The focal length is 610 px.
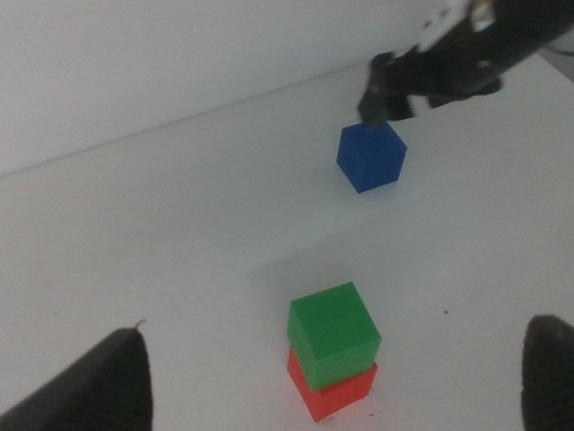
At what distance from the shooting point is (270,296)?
57.3 centimetres

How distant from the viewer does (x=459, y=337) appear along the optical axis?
547 millimetres

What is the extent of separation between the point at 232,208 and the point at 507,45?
33.0 cm

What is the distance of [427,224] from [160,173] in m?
0.289

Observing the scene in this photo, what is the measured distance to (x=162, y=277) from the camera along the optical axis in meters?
0.578

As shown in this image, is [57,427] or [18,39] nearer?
[57,427]

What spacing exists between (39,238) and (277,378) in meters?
0.268

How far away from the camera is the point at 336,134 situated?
0.717m

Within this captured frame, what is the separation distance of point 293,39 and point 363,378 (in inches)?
17.13

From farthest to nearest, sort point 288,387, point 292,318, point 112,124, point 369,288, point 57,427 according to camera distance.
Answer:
point 112,124, point 369,288, point 288,387, point 292,318, point 57,427

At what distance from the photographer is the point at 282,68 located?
76.5 centimetres

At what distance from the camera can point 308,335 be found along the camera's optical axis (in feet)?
1.415

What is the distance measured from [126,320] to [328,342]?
20.7 cm

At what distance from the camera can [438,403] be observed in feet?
1.662

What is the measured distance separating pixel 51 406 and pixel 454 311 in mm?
515

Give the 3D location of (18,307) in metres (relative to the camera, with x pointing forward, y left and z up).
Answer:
(0.548, 0.233, -0.080)

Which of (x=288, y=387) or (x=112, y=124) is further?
(x=112, y=124)

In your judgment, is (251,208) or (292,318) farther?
(251,208)

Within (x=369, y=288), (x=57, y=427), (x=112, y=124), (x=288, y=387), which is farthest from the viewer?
(x=112, y=124)

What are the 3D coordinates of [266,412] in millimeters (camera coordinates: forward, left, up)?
(497, 16, -159)

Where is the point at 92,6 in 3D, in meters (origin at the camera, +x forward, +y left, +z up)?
(0.577, 0.180, 0.194)

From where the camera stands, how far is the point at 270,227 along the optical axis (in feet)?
2.064

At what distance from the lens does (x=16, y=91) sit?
1.958 ft
